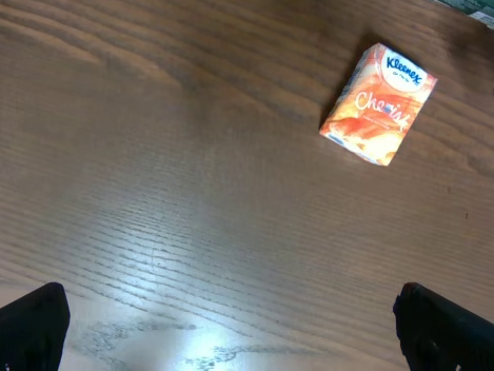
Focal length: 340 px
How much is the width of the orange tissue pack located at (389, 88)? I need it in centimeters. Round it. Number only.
5
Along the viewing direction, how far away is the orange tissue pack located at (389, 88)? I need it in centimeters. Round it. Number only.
24
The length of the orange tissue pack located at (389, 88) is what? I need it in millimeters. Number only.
75
